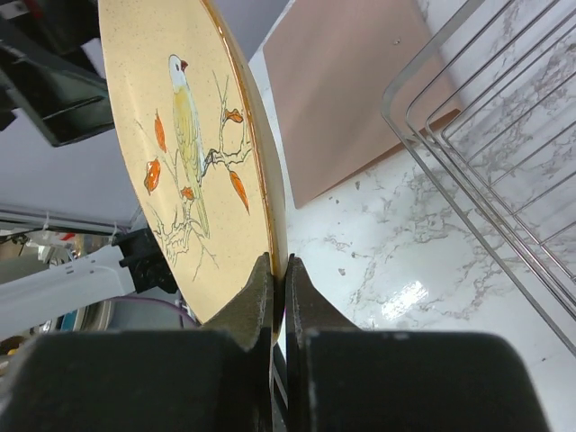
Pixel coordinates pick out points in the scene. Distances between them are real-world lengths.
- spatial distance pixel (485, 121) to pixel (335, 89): 0.19 m
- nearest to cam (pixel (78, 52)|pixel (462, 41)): Pixel (78, 52)
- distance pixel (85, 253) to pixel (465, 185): 0.84 m
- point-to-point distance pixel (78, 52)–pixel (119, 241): 0.27 m
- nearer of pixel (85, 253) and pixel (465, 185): Pixel (465, 185)
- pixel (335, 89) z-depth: 0.45 m
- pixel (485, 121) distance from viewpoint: 0.33 m
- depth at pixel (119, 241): 0.50 m
